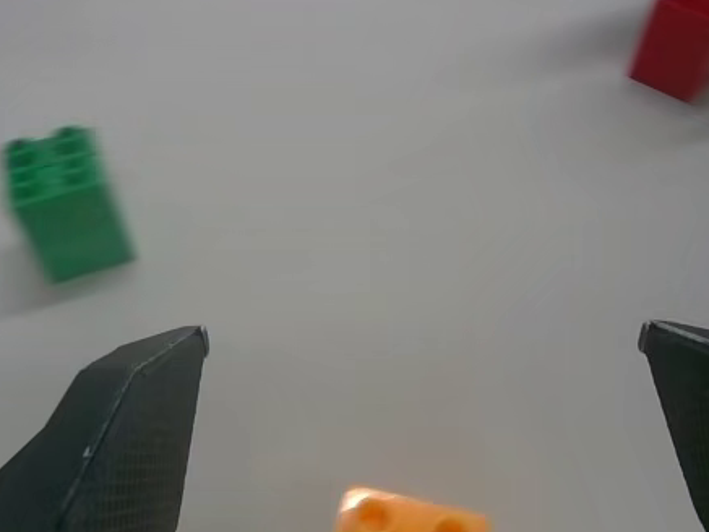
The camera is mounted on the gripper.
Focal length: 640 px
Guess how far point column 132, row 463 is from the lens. ~69 mm.
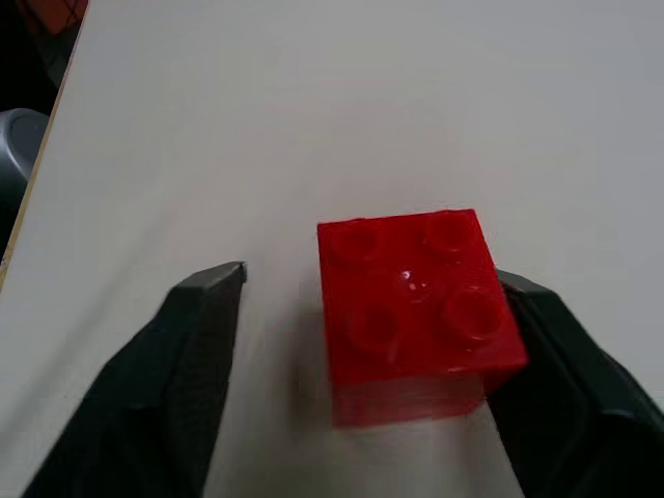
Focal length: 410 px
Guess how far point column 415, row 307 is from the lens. ~73 mm.
